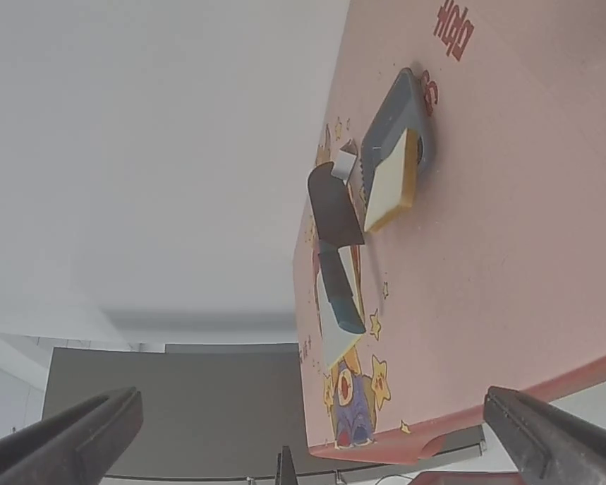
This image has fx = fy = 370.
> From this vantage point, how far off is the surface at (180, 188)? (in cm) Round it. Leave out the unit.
90
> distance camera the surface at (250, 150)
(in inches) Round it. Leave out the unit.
32
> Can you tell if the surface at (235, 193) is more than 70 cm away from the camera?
Yes
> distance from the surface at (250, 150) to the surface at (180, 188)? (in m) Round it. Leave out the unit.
0.22
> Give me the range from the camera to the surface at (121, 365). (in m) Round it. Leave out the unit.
1.30
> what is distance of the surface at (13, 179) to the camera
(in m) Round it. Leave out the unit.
0.80
